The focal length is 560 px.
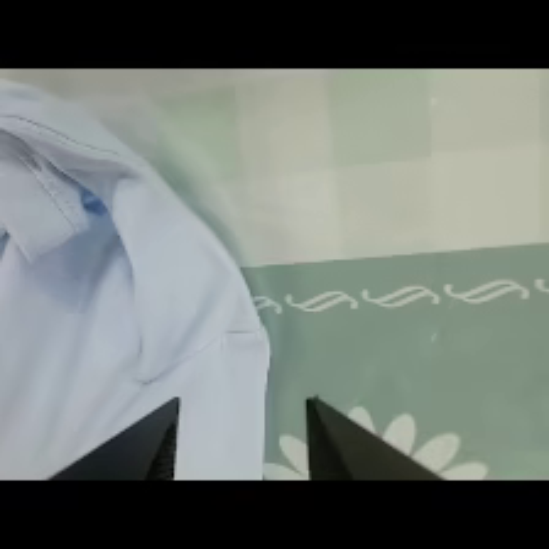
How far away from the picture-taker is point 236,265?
268 mm

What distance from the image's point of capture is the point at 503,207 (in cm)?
22.9

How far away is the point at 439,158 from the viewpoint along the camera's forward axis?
0.230 m

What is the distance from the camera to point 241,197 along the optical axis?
25.8 centimetres

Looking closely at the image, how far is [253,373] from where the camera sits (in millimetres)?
281

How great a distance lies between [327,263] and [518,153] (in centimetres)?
8.7

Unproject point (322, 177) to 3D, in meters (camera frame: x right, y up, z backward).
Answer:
(0.037, 0.056, -0.245)

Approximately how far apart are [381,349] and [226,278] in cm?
7.9

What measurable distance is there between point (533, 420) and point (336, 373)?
0.284ft

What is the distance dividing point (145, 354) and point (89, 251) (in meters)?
0.060

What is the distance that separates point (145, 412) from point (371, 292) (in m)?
0.137

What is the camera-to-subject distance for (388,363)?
10.21 inches

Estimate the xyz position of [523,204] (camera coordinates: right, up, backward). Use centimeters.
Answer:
(11.4, 4.1, -22.6)

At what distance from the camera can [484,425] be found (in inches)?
9.99

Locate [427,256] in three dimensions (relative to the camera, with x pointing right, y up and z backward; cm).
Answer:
(8.1, 2.2, -24.2)

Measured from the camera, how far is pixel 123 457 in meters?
0.142

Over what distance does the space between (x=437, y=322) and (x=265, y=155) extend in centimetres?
10.6

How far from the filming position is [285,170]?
0.249m
